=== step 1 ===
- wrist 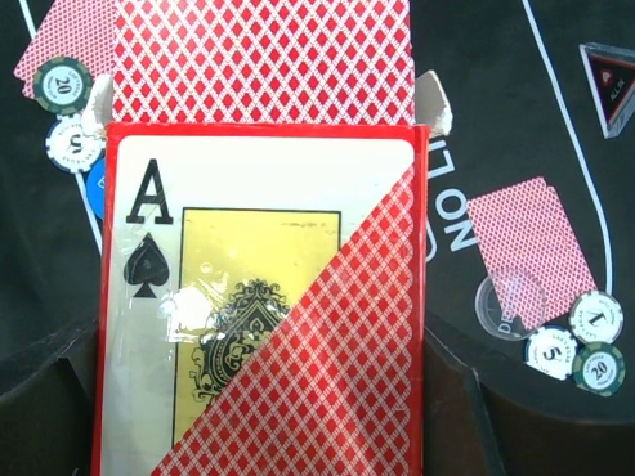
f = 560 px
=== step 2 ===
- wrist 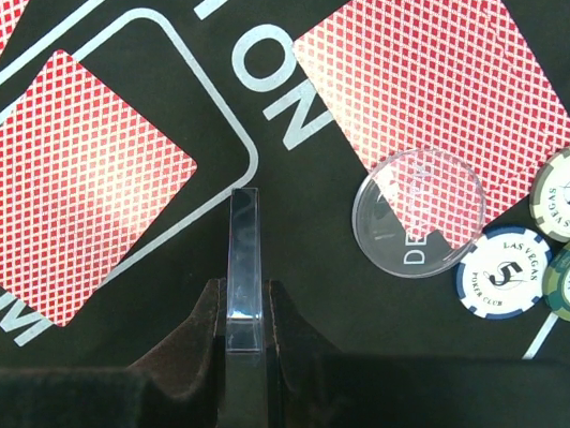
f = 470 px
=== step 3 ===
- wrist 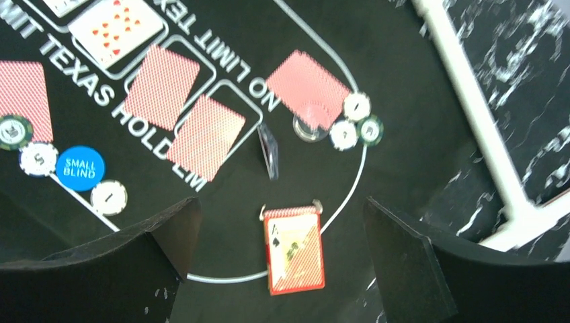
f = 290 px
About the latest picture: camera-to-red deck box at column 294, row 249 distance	34.8 cm
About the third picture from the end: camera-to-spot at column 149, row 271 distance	10.7 cm
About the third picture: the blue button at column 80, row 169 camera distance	32.8 cm
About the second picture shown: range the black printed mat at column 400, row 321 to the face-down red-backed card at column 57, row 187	14.5 cm
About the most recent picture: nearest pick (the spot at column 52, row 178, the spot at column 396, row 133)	the spot at column 52, row 178
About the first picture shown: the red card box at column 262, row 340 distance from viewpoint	10.6 cm
